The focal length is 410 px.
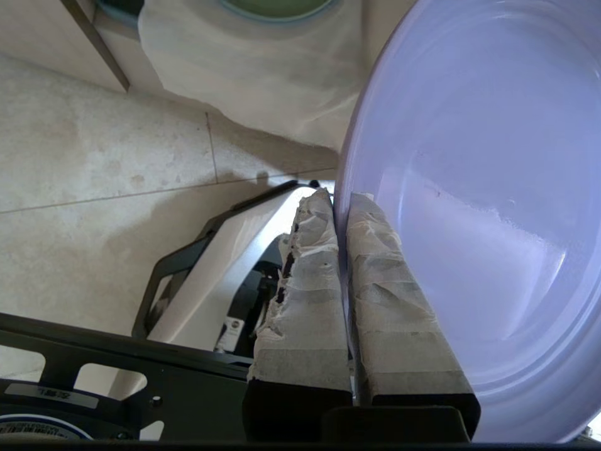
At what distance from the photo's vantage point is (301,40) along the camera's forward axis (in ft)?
1.416

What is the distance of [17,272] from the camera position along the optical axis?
0.821 m

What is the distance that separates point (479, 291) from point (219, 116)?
78.5cm

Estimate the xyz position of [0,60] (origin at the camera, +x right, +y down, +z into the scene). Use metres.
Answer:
(-0.556, -0.306, 0.764)

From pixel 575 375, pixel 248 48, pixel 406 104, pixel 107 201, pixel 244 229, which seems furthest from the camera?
pixel 107 201

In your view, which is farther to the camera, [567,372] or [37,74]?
[37,74]

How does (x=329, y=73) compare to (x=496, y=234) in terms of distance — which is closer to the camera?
(x=496, y=234)

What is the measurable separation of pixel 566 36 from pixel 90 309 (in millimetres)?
926

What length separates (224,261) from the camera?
0.693 meters

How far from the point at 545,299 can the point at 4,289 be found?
3.119 ft

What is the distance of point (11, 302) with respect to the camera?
2.719 ft

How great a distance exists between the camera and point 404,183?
6.49 inches

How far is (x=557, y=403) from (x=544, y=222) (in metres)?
0.086

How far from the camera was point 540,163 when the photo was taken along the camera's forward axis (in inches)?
7.37

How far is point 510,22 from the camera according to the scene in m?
0.164

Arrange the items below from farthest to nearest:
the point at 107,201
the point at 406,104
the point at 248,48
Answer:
the point at 107,201 → the point at 248,48 → the point at 406,104

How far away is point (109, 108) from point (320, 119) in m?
0.528

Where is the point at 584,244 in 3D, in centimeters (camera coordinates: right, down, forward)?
(14.2, 0.9, 20.2)

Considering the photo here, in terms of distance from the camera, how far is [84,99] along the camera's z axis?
0.809m

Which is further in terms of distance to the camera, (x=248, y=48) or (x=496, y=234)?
(x=248, y=48)

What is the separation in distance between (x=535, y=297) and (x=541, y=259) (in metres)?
0.019

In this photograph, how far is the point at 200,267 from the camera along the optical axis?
68.6 centimetres

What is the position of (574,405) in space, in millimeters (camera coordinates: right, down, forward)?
(129, 85, 189)
